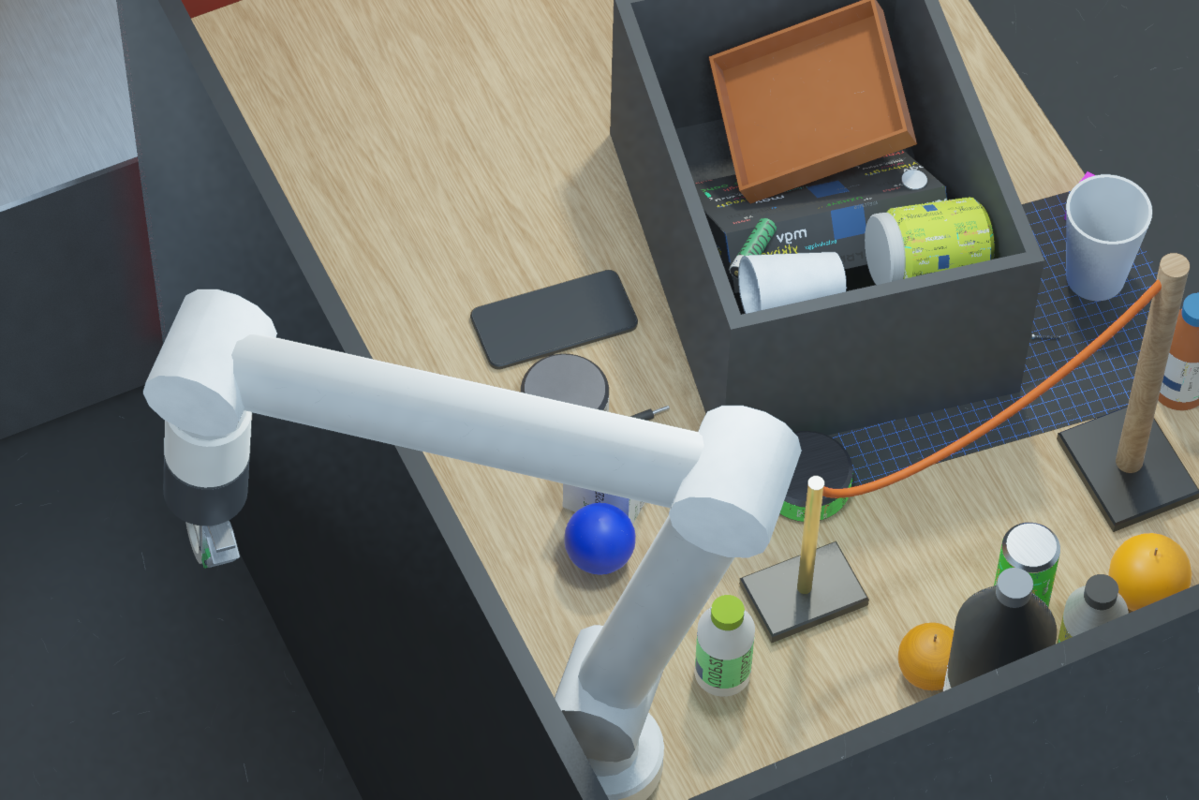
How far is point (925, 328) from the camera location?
3.742 meters

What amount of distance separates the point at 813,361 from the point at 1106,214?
38.0 cm

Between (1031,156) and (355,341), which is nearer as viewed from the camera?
(355,341)

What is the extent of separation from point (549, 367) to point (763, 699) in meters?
0.396

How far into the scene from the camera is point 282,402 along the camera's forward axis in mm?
3261

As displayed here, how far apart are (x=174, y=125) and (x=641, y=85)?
19.99 inches

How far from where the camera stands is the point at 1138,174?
16.233 feet

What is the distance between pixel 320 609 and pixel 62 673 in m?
0.427

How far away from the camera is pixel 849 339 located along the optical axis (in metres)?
3.722

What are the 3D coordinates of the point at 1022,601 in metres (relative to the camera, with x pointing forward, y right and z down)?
(3.406, 0.357, 0.171)

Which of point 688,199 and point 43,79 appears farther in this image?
point 43,79

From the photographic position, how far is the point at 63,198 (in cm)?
439.7

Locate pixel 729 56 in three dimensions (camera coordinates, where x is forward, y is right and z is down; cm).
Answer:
(390.4, 12.6, -33.3)

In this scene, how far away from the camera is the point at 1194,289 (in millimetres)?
4855

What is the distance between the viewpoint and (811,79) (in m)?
3.885

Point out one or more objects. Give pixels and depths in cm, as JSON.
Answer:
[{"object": "coin", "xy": [914, 180], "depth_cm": 382.9}, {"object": "phone", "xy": [554, 319], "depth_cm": 391.4}]

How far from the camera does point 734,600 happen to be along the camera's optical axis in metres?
3.621
